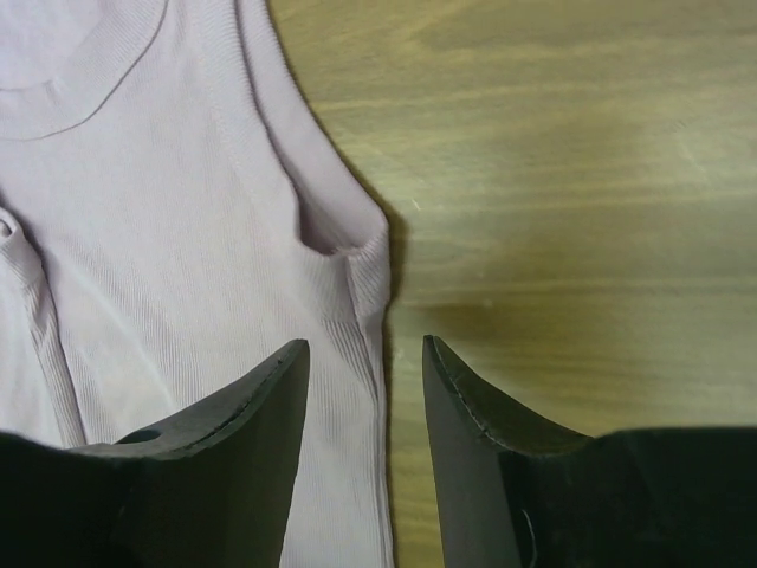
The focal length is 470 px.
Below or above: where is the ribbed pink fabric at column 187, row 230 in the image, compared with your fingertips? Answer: above
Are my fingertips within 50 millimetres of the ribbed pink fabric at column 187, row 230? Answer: no
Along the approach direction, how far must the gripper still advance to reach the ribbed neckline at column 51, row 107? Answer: 0.140 metres
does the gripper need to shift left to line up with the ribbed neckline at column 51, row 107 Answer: yes
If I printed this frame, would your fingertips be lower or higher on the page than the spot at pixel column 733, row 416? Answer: higher
